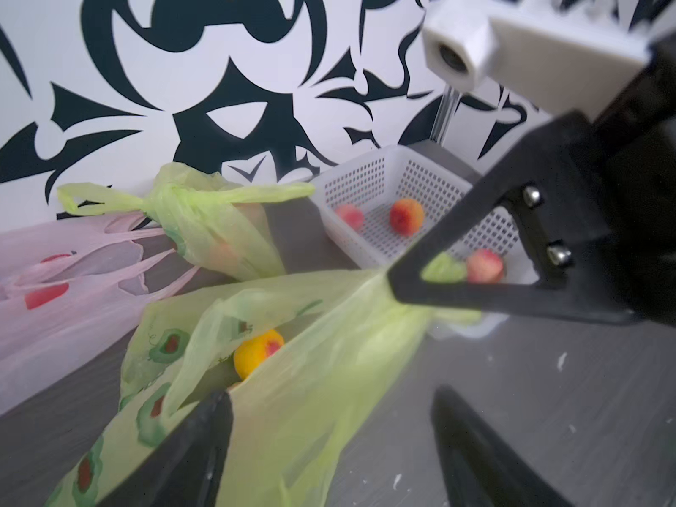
**Please tell me the depth of the white basket at pixel 357,176 as seen from the camera.**
Approximately 563 mm.

**Along the viewing direction, how far away is the spot at pixel 32,396?**
Approximately 340 mm.

**is the camera less than 43 mm away from the spot at pixel 648,154
Answer yes or no.**
No.

**Depth estimate for the spot at pixel 582,177, please.**
Approximately 95 mm.

